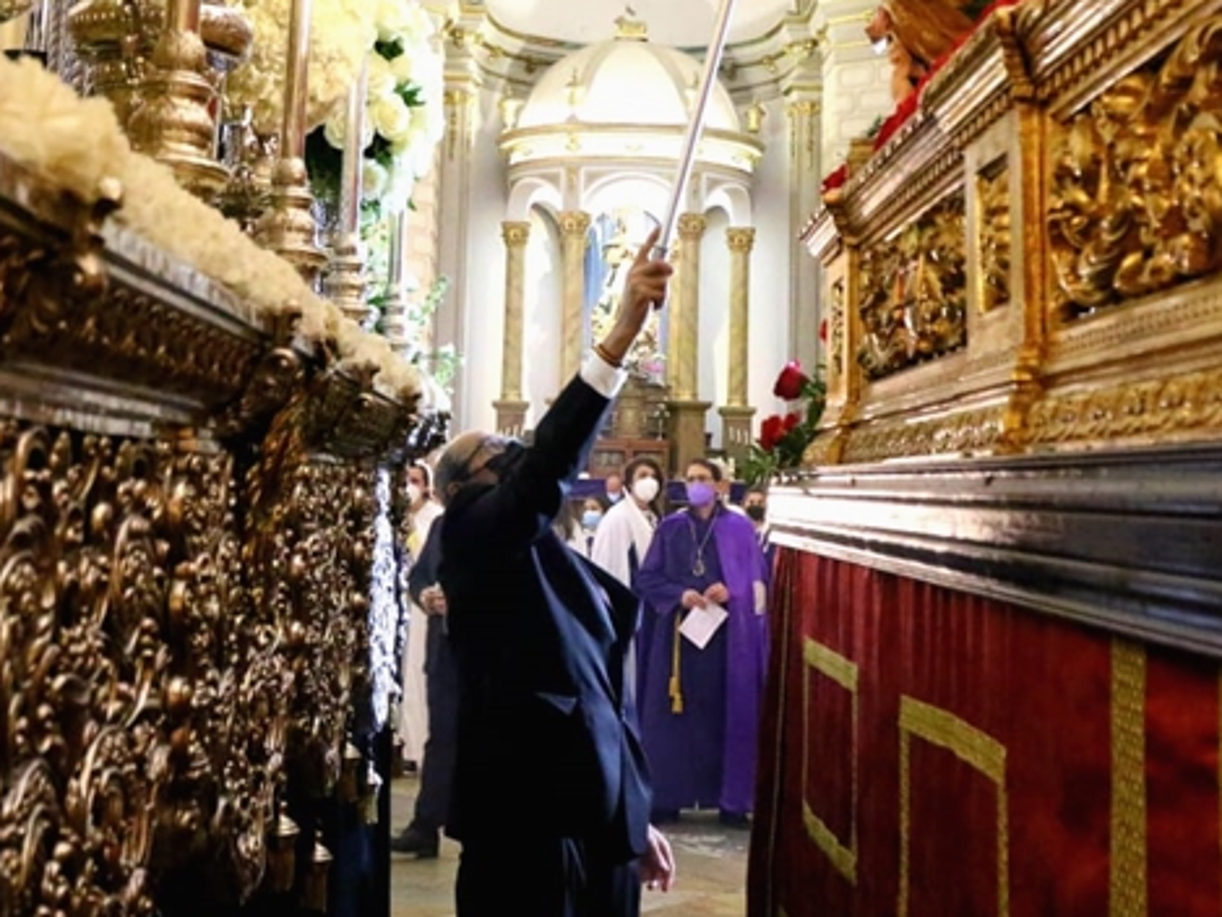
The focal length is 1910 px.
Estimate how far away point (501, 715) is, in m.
3.980
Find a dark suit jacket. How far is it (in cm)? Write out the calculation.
Position in the image: (538, 655)
Endpoints: (553, 832), (569, 384)
Size in the image = √((569 - 553)² + (832 - 384)²) = 448 px
True size ≈ 93.9 cm
Depth = focal length · true size / size in the image = 1910 · 93.9 / 448 = 400.3 cm
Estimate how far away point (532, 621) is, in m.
4.005
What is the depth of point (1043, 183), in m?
2.892
